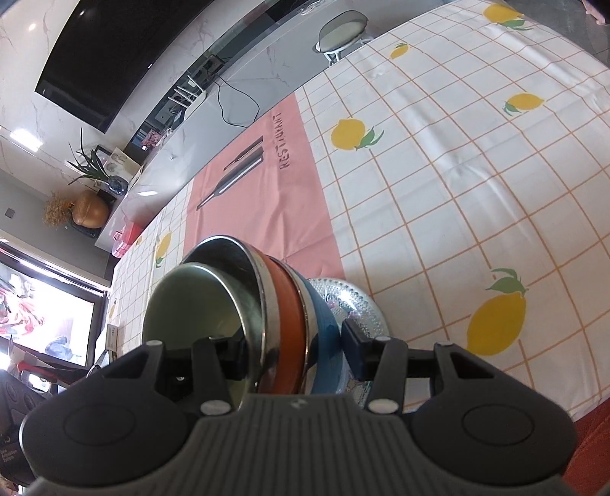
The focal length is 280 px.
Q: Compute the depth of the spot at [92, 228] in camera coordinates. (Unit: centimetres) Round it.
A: 202 centimetres.
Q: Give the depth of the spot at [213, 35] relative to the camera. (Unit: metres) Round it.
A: 1.20 metres.
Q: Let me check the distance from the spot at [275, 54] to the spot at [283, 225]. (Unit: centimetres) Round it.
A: 128 centimetres.
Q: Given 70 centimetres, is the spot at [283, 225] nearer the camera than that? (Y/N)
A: Y.
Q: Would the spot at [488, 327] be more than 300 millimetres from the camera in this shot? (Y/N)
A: N.
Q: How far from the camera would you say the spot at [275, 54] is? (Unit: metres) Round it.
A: 1.16 metres.
